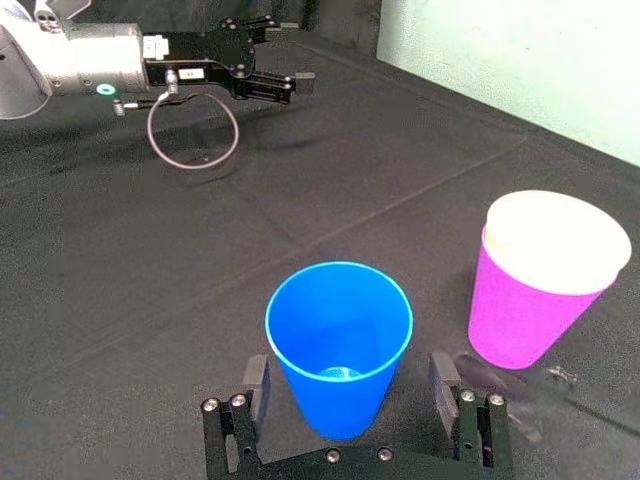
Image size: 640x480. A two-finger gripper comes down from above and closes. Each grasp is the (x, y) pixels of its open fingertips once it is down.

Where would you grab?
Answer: [[250, 349], [427, 351]]

